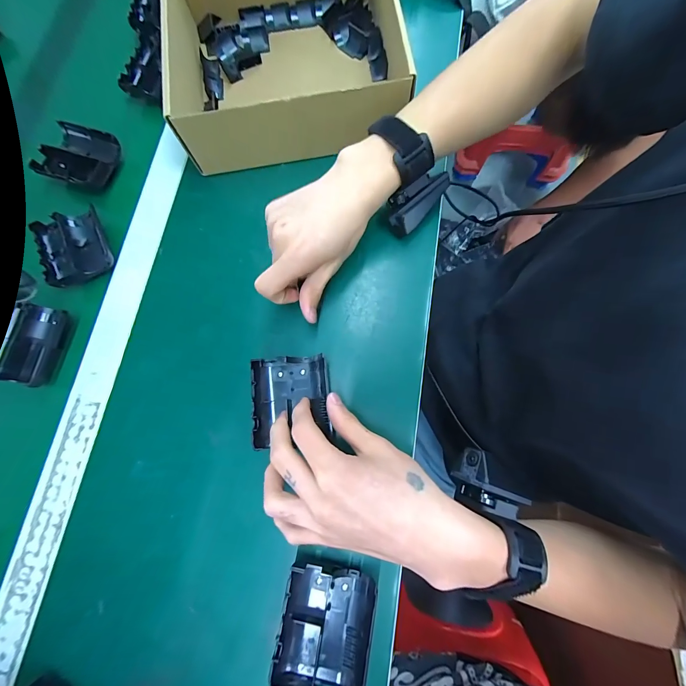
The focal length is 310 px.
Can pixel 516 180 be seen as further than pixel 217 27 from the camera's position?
Yes

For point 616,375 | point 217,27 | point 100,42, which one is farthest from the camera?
point 100,42

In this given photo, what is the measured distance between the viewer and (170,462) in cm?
29.0

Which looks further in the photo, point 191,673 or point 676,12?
point 191,673

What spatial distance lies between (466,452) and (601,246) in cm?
17.8

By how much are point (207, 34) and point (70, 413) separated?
46.5 cm

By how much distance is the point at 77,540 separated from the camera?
27.7 centimetres

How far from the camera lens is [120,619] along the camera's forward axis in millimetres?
258

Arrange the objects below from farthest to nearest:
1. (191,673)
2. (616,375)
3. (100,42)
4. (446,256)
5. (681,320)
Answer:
(446,256)
(100,42)
(191,673)
(616,375)
(681,320)

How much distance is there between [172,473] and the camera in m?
0.29

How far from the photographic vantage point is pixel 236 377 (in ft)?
1.00

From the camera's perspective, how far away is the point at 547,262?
279mm

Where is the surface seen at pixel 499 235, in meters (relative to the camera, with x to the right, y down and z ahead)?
(0.472, -0.324, 0.944)

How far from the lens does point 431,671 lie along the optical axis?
0.43m

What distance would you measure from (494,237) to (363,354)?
2.771ft

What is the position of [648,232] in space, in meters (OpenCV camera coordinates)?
(0.179, -0.065, 0.184)

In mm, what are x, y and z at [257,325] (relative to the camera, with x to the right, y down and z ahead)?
(-87, -18, 319)

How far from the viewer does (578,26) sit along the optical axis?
9.20 inches

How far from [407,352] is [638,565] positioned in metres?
0.24

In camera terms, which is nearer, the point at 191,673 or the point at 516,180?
the point at 191,673

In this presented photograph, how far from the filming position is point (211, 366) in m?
0.31

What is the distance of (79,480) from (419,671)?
0.50 metres

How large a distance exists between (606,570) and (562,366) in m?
0.15
